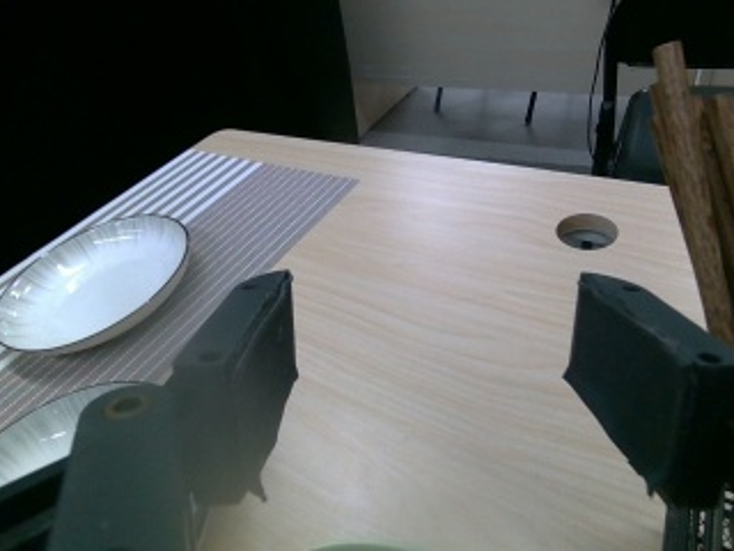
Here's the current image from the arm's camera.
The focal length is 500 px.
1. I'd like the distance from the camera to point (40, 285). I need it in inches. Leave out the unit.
19.7
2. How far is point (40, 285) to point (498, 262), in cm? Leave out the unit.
43.9
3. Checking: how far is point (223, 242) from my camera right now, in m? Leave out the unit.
0.520
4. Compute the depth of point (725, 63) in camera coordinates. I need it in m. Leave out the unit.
0.679
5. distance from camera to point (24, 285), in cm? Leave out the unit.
49.2
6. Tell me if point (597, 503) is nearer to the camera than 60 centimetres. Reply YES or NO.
YES.
